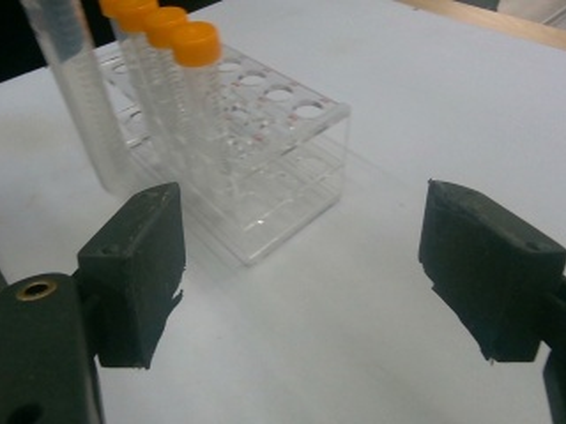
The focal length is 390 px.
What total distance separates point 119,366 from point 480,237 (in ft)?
0.254

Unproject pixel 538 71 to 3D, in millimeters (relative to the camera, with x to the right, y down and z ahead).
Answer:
(237, -131, 359)

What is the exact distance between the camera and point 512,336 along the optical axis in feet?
0.250

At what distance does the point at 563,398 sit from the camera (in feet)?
0.215

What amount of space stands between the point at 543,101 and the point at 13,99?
0.476 metres

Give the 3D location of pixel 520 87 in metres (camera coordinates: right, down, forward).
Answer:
(0.211, -0.111, 0.343)

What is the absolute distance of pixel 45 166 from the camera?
0.291 meters

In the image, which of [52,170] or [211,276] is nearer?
[211,276]

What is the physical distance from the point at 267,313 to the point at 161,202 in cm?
13.4

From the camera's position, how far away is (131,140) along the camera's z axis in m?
0.299

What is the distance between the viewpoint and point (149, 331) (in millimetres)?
77

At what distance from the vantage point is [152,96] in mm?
209

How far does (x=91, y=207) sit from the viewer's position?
0.860ft

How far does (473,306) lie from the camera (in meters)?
0.084

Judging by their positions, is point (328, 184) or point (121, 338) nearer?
point (121, 338)

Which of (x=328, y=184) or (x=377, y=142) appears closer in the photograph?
(x=328, y=184)

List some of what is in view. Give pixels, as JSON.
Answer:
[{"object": "clear plastic rack", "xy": [290, 189]}]

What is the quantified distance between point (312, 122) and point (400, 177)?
102mm
